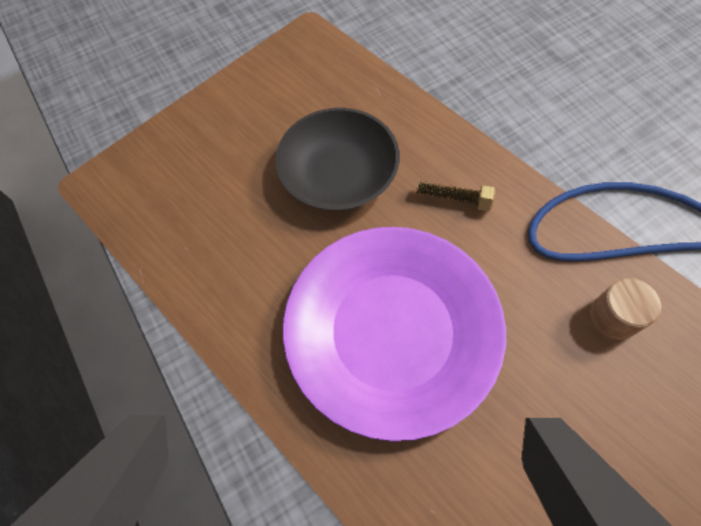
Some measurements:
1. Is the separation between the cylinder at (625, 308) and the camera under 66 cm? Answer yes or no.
Yes
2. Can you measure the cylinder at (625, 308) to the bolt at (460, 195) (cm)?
14.1 cm
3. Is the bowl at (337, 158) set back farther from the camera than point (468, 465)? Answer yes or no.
Yes
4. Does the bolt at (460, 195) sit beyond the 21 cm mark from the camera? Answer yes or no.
Yes
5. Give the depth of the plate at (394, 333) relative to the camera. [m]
0.365 m
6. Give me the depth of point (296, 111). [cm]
45.9 cm
